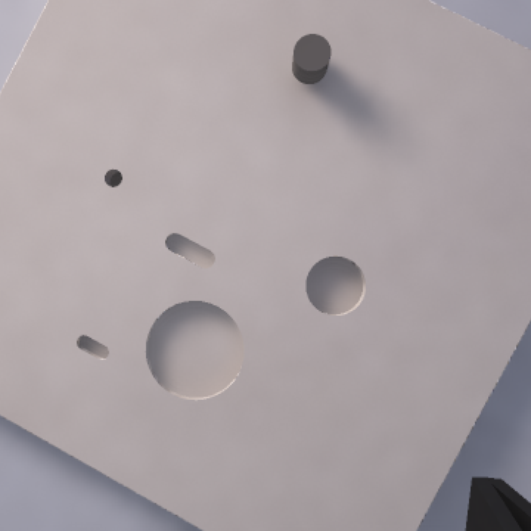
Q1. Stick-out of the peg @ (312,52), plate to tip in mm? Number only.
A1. 13

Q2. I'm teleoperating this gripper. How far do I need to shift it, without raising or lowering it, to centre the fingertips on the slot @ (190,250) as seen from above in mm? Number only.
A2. 41

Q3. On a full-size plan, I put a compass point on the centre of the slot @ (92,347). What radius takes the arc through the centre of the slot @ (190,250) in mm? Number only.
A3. 42

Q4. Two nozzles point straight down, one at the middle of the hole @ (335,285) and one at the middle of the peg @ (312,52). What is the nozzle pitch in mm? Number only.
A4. 67

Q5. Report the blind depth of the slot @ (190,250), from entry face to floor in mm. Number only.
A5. 3

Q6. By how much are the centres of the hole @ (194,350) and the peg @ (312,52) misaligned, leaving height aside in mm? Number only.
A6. 93

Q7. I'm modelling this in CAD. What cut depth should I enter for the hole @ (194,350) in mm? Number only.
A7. 4

